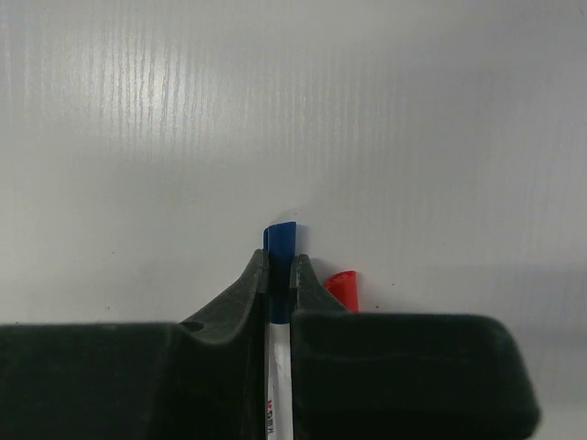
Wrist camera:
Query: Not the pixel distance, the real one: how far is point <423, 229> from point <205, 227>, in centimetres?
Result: Roughly 9 centimetres in a straight line.
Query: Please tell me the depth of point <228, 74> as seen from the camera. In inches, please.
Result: That's 6 inches.
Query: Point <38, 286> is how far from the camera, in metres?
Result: I'd estimate 0.17 metres.
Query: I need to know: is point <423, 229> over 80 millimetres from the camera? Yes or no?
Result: yes
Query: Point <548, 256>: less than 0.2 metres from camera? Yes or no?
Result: yes
